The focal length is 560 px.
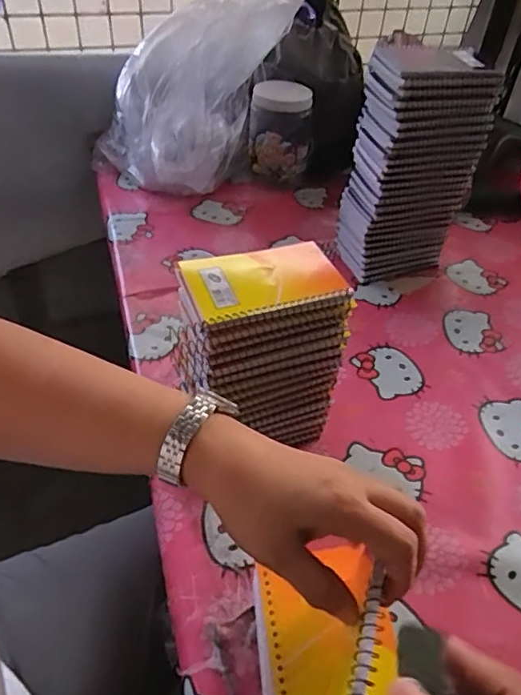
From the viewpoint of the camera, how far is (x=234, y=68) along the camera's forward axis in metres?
0.882

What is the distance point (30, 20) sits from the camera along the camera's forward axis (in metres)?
0.899

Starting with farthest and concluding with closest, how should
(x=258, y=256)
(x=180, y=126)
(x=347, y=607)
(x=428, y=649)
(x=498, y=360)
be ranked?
1. (x=180, y=126)
2. (x=498, y=360)
3. (x=258, y=256)
4. (x=347, y=607)
5. (x=428, y=649)

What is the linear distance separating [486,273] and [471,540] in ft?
1.407

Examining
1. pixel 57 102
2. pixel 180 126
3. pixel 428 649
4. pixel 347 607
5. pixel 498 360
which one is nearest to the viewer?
pixel 428 649

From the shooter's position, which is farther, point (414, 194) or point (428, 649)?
point (414, 194)

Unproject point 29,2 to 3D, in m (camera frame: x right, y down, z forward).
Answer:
(-0.375, -0.561, 0.885)

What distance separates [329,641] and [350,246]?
530 millimetres

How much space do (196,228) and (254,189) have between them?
0.155 metres

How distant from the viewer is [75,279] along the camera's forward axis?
108.2 centimetres

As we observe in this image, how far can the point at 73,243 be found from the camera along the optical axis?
1.093m

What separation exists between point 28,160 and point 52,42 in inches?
8.26

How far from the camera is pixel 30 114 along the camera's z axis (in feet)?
3.227

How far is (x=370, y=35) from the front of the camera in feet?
3.617

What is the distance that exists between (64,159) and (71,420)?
83.8cm

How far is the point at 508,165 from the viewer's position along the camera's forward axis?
107.6cm

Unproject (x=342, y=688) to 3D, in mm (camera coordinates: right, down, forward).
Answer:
(48, 197, 334)

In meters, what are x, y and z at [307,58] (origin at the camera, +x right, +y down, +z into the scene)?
(0.078, -0.473, 0.880)

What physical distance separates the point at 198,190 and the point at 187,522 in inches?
22.63

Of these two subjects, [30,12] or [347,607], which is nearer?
[347,607]

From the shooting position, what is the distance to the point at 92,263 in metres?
1.095

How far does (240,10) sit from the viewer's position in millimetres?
820

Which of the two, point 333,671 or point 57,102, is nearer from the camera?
point 333,671
